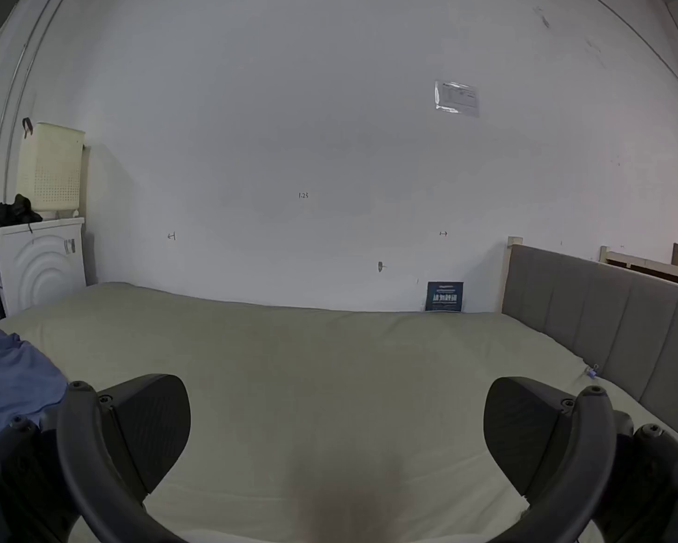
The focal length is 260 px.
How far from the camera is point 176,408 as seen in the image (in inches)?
2.94

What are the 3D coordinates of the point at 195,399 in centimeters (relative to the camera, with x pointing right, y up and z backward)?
(-30.1, -27.7, -47.1)

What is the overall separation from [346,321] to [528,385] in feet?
3.06

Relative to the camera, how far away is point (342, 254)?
1117mm

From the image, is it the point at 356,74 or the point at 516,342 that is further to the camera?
the point at 356,74

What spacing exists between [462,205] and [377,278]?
0.50 meters

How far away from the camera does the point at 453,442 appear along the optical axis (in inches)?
15.56

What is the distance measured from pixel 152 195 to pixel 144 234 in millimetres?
204

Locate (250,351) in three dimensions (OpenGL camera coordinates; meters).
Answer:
(-0.252, -0.230, -0.710)

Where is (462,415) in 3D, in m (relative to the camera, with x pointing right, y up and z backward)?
(0.253, -0.304, -0.465)

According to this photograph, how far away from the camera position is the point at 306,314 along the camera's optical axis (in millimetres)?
1034

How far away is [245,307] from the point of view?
3.486 feet

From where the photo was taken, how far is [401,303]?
116.2 cm

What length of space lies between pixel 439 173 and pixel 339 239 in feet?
1.72

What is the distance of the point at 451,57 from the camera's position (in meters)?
0.91

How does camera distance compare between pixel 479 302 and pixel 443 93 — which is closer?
pixel 443 93

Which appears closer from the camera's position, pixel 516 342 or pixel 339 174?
pixel 516 342

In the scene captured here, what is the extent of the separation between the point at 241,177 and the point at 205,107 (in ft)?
1.33

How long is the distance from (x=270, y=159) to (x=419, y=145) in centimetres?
64.4

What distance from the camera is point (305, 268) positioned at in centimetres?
112.9

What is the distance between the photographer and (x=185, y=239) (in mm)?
1105
